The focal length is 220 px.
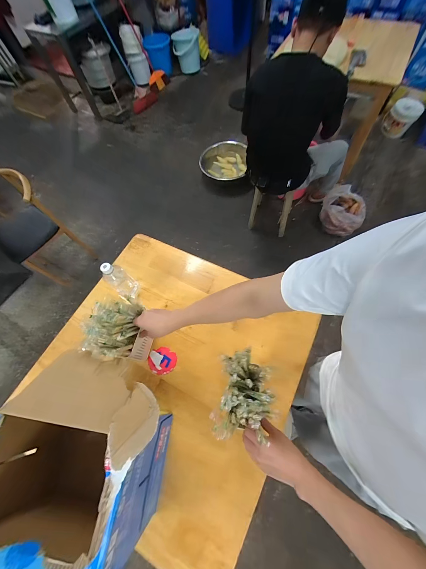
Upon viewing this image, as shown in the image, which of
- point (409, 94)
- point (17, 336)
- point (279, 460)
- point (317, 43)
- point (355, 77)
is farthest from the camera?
point (409, 94)

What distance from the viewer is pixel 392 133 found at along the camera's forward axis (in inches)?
74.39

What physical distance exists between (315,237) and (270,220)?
36.0 cm

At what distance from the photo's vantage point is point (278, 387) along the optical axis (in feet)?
2.128

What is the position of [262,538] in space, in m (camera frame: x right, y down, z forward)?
(0.233, 1.207, 1.049)

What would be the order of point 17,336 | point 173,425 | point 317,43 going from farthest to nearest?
point 17,336, point 317,43, point 173,425

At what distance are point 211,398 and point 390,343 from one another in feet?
1.722

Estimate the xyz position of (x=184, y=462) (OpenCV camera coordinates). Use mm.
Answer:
(-76, 474, 588)

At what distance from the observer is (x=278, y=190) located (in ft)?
4.208

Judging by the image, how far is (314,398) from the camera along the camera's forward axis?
63.5 centimetres

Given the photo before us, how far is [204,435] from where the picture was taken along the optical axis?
611 mm

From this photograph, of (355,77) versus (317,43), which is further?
(355,77)

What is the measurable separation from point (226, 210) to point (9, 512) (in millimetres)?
1839

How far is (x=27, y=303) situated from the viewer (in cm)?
159.1

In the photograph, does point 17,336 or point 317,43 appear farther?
point 17,336

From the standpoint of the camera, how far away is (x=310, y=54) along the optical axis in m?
0.917

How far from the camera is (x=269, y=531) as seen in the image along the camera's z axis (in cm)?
107.1

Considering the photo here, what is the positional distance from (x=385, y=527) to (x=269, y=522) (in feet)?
3.723

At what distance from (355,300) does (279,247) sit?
1472 millimetres

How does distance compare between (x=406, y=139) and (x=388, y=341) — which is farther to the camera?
(x=406, y=139)

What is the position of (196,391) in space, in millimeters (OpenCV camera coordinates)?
(-50, 316, 654)

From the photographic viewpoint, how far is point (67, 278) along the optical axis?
64.88 inches

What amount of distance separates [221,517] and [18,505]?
0.458 meters
